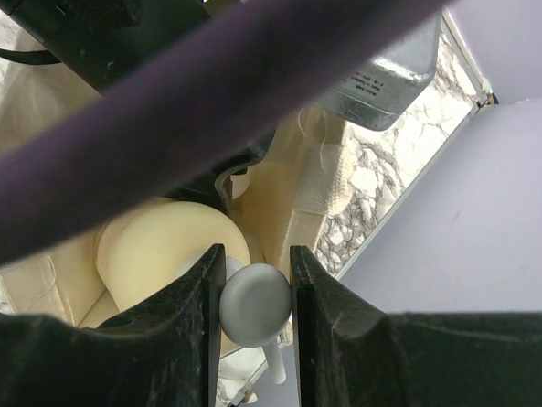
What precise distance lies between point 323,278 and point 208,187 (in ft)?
0.36

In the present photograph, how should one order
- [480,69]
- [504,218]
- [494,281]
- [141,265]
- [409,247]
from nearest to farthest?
[141,265]
[494,281]
[504,218]
[409,247]
[480,69]

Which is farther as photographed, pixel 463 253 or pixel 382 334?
pixel 463 253

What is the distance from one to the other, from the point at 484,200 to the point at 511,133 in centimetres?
14.9

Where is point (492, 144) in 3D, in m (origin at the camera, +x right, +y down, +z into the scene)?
(0.372, -0.100, 0.595)

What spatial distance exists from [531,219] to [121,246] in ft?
1.61

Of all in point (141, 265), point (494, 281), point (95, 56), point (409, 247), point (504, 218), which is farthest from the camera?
point (409, 247)

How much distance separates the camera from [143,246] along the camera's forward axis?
0.17m

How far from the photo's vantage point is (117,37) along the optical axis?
0.12m

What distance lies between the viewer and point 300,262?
4.62 inches

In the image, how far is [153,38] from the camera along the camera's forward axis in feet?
0.42

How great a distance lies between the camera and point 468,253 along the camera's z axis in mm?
480

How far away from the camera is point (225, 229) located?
7.36 inches

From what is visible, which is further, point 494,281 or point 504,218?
point 504,218

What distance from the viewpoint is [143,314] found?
0.256ft

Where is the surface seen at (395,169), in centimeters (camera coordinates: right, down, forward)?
(20.1, -5.5, 57.7)

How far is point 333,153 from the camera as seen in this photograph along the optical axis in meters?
0.18

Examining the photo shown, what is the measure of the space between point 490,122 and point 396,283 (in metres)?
0.36

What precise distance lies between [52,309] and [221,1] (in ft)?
0.60

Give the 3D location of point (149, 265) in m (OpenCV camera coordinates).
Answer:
(-0.058, 0.030, 0.172)

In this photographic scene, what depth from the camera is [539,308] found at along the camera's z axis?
1.226 ft

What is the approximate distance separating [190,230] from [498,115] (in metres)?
0.66

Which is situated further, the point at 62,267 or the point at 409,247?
the point at 409,247
